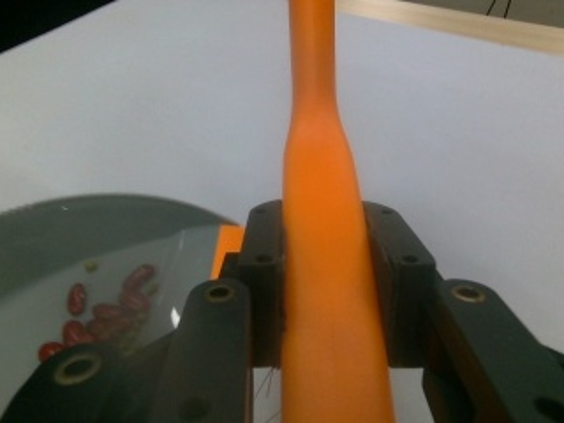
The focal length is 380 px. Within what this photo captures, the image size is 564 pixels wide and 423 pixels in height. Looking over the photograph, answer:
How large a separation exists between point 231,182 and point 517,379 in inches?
7.30

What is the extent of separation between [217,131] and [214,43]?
132 millimetres

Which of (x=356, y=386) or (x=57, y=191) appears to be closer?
(x=356, y=386)

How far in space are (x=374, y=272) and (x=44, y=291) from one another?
0.156 meters

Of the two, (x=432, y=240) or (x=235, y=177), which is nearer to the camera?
(x=432, y=240)

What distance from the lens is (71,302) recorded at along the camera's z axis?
17.1 centimetres

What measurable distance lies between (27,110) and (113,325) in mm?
217

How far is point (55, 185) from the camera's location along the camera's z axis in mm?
232

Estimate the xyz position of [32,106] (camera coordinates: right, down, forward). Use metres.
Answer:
(-0.193, -0.081, 0.296)

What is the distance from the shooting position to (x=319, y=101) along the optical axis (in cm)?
16.2

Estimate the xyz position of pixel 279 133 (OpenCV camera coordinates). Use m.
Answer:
(-0.002, -0.051, 0.248)

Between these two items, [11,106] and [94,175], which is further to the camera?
[11,106]

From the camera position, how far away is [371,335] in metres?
0.078

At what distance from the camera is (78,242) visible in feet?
0.595

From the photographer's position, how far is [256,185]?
0.218 m

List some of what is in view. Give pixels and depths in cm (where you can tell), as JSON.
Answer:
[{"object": "orange handle", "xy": [325, 219], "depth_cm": 10.1}, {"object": "dustpan", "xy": [20, 265]}]

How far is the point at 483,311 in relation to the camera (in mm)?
65

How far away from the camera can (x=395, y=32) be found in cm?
32.8
